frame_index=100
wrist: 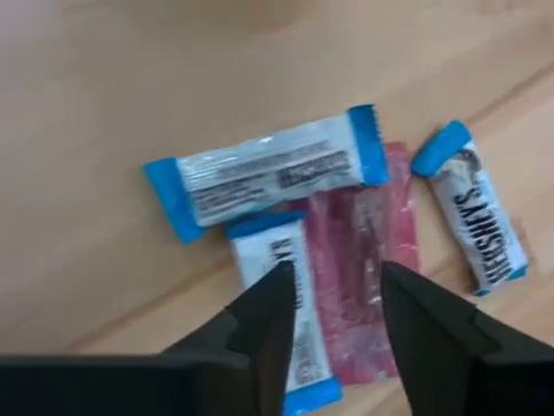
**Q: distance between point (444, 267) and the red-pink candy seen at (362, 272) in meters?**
about 0.047 m

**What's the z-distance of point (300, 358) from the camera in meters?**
about 0.160 m

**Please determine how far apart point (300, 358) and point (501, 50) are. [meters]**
about 0.181 m

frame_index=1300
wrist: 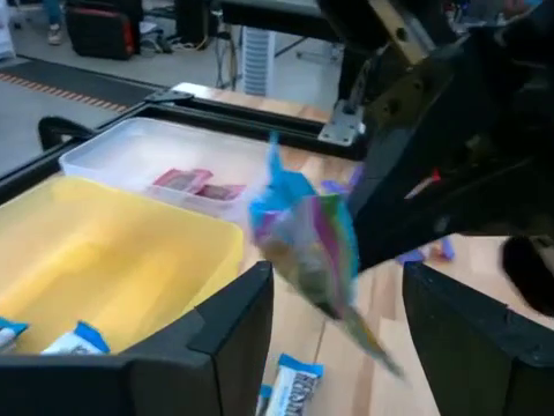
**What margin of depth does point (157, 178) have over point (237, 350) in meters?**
about 0.400 m

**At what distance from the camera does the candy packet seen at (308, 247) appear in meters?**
about 0.100 m

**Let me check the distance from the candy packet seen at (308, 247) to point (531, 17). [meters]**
about 0.104 m

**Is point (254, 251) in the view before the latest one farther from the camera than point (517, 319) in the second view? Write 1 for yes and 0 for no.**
1

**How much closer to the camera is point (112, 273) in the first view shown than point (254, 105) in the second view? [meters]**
0.526 m

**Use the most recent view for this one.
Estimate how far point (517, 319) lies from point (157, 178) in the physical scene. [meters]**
about 0.449 m

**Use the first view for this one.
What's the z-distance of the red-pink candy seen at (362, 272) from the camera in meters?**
about 0.171 m

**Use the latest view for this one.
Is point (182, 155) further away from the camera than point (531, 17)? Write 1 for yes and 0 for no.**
1

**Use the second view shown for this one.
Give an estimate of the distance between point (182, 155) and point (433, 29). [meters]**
about 0.387 m

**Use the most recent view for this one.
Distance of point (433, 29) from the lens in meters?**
about 0.138 m

